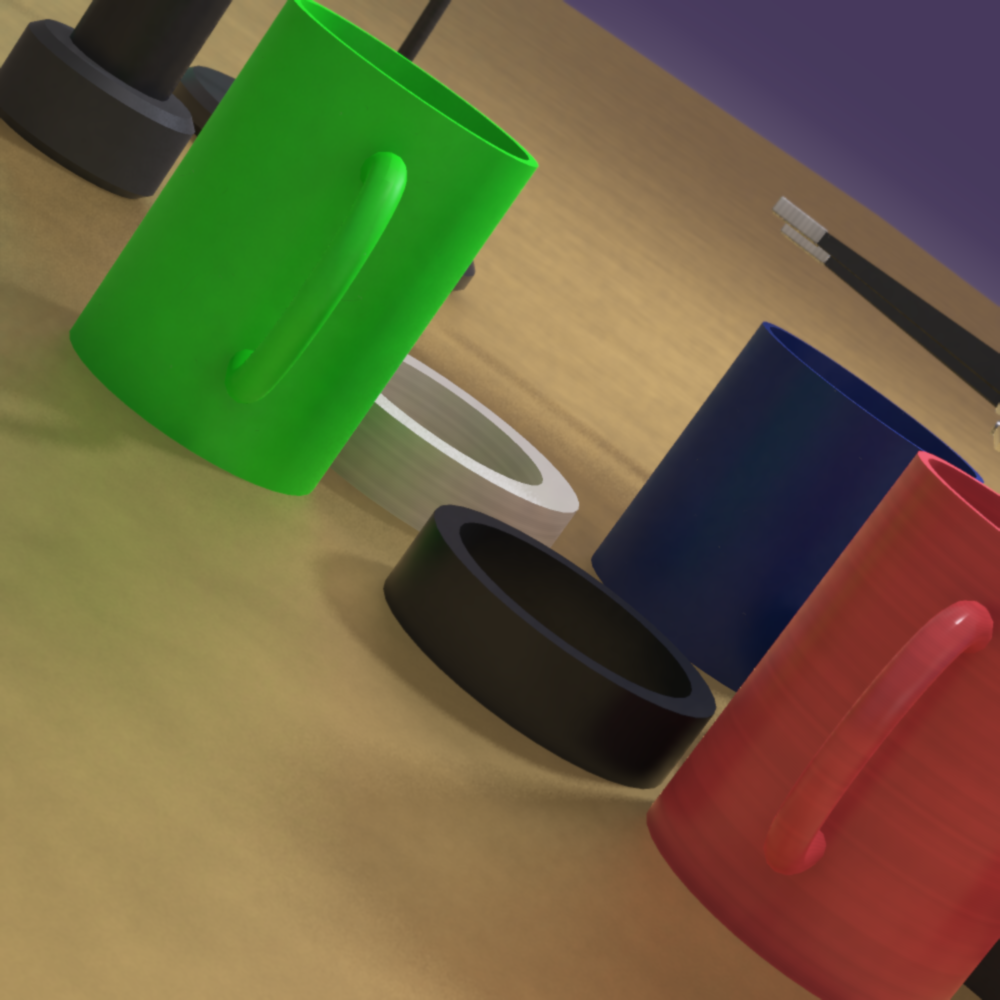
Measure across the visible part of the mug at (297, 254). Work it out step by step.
Actual span ≈ 7.9 cm
Edges: (175, 170), (418, 338)
Span in pixels = sqrt((418 - 175)^2 + (338 - 170)^2) = 295 px
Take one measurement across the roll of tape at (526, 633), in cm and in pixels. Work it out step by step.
Actual span ≈ 9.0 cm
Edges: (409, 547), (686, 750)
Span in pixels = sqrt((686 - 409)^2 + (750 - 547)^2) = 343 px
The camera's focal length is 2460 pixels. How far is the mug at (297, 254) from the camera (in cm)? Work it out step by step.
Depth = focal length * actual span / span in pixels = 2460 * 7.9 / 295 = 65.9 cm
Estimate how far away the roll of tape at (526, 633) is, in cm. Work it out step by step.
Depth = focal length * actual span / span in pixels = 2460 * 9.0 / 343 = 64.5 cm
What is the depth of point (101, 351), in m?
0.658
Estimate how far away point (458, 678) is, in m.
0.619
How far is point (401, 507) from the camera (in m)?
0.725
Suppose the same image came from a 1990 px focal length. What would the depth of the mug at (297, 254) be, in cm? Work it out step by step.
Depth = focal length * actual span / span in pixels = 1990 * 7.9 / 295 = 53.3 cm
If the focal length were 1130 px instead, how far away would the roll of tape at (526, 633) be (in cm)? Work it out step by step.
Depth = focal length * actual span / span in pixels = 1130 * 9.0 / 343 = 29.7 cm
